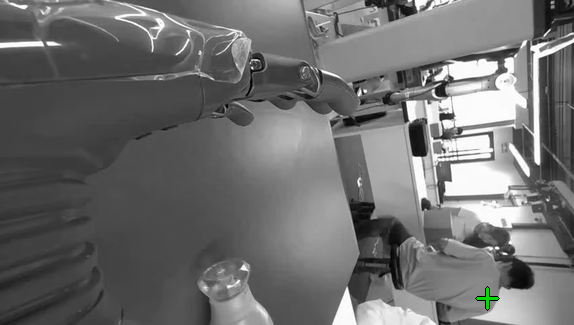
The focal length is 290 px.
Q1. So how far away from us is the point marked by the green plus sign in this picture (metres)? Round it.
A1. 1.5 meters

